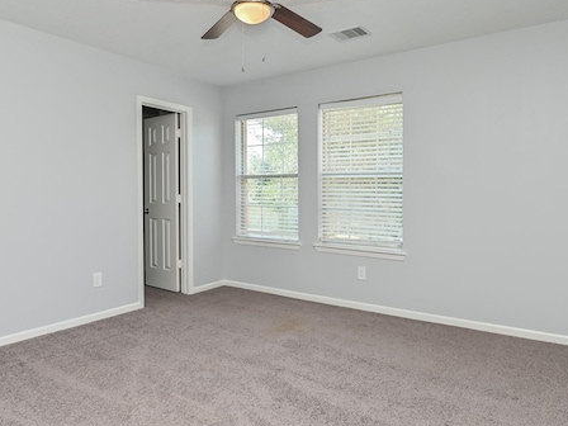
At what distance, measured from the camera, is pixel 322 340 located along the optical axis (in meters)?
3.49

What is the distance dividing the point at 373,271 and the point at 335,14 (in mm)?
2403

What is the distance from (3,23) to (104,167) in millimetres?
1391

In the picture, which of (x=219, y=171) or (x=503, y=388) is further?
(x=219, y=171)

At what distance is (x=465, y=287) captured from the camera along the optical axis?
3.86m

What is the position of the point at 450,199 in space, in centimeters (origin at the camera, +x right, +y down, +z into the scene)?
(147, -12, 390)

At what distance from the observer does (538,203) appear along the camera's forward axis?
3.52m

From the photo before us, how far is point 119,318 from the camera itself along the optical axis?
3.98 meters

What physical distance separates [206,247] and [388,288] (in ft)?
7.17

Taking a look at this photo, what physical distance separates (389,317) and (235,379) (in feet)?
6.29

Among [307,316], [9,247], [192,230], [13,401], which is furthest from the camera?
[192,230]

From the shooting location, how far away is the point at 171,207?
501 centimetres

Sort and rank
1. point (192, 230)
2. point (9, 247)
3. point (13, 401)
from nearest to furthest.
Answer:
point (13, 401) → point (9, 247) → point (192, 230)

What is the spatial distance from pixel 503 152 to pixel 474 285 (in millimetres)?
1149

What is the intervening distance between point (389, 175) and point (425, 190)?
37 centimetres

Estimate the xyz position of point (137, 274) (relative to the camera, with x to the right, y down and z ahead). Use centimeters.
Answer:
(-149, 62, 431)

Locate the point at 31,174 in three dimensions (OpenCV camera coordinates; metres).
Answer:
(-2.06, -0.32, 3.39)

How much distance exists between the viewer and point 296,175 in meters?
4.83

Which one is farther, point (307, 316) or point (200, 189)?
point (200, 189)

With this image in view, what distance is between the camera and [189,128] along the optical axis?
15.9 feet

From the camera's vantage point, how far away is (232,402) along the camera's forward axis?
2.45 metres

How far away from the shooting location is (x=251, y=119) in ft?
16.9
